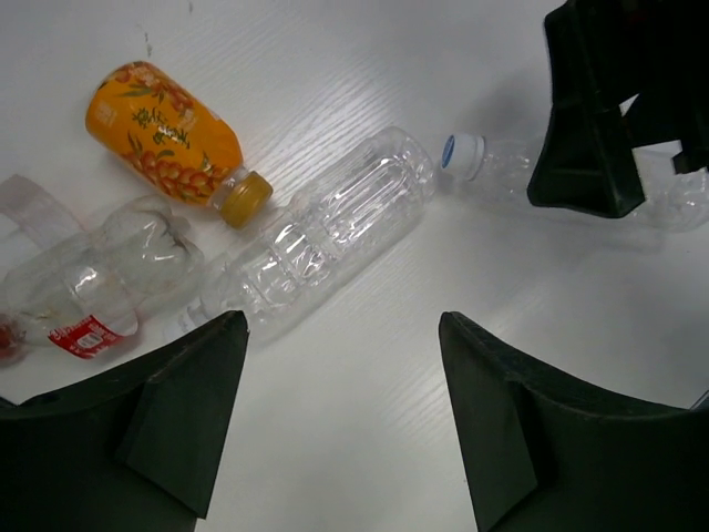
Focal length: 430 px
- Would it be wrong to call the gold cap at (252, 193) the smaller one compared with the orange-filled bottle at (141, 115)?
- No.
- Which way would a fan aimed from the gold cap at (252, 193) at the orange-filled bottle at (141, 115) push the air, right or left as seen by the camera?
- Left.
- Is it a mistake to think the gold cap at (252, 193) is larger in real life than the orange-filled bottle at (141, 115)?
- Yes.
